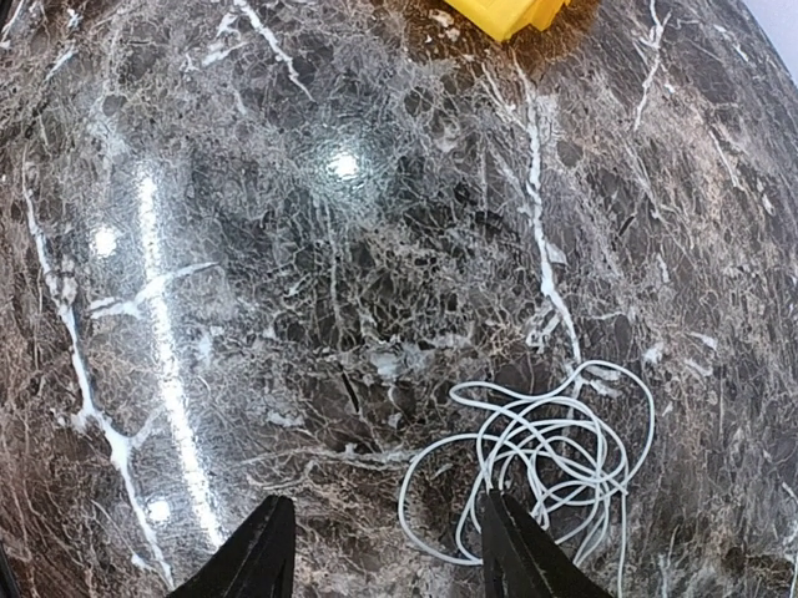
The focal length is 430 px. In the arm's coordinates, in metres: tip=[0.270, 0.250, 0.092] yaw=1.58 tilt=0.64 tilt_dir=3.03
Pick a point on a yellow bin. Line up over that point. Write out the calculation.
Yellow bin: at (500, 18)
Where the gripper would land: (372, 457)
Gap right in the image ~ 0.060 m
Gap up in the image ~ 0.203 m
Image right, in the arm's axes = (cos(yaw), sin(yaw)) = (cos(1.58), sin(1.58)) = (-0.009, 1.000)
Image up, in the arm's axes = (-sin(yaw), cos(yaw)) = (-1.000, -0.009)
Move = gap right * image right + gap up * image up = 0.060 * (-0.009, 1.000) + 0.203 * (-1.000, -0.009) = (-0.204, 0.058) m
Target = tip + move = (0.270, 0.250) + (-0.204, 0.058) = (0.066, 0.308) m
Length of the move = sqrt((-0.204)**2 + 0.058**2) = 0.212 m
Already lined up (within 0.02 m)? 0.212 >= 0.02, so no
